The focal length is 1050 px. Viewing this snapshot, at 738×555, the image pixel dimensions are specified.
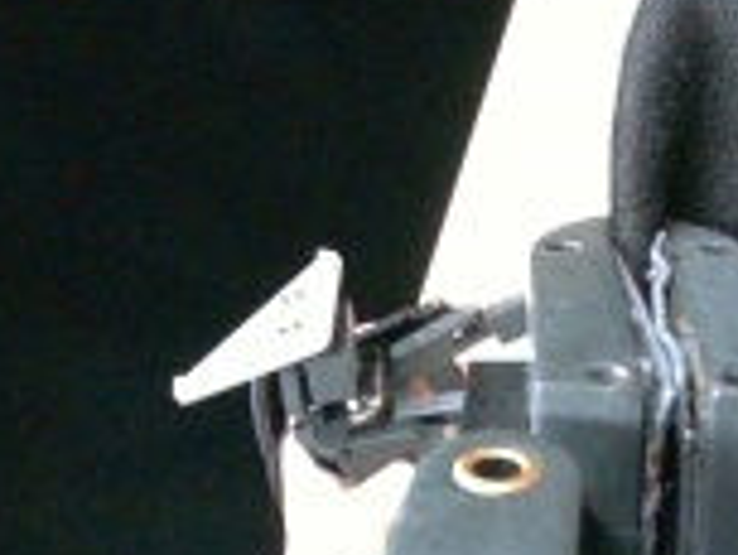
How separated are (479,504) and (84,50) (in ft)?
4.235

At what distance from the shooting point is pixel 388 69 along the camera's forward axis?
4.760 ft

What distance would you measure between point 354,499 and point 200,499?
1.012 meters

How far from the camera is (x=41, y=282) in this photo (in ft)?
4.325

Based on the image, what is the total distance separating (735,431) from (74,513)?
4.578 ft

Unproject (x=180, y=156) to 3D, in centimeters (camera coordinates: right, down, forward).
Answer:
(-22.8, -15.1, 135.6)

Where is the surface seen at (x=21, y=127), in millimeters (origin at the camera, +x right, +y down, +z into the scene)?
(-391, -173, 1275)

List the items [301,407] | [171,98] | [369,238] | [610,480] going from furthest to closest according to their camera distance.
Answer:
1. [369,238]
2. [171,98]
3. [301,407]
4. [610,480]

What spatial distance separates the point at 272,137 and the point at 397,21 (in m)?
0.238

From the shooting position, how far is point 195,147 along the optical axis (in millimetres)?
1360

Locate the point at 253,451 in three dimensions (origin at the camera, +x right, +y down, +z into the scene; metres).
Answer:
(-0.149, 0.233, 1.468)

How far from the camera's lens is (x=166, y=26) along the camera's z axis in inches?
51.96

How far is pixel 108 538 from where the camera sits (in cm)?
141.1

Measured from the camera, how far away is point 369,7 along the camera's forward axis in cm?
142.1

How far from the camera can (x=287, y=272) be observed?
1441mm

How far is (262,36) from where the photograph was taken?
4.491ft

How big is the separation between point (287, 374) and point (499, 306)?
0.355 ft

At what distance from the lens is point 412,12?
4.755ft

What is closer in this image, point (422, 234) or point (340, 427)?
point (340, 427)

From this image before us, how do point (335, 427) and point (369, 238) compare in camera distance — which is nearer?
point (335, 427)

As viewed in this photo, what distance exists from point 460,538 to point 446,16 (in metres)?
1.459

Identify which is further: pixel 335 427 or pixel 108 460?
pixel 108 460

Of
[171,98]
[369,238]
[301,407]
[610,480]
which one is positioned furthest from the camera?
[369,238]
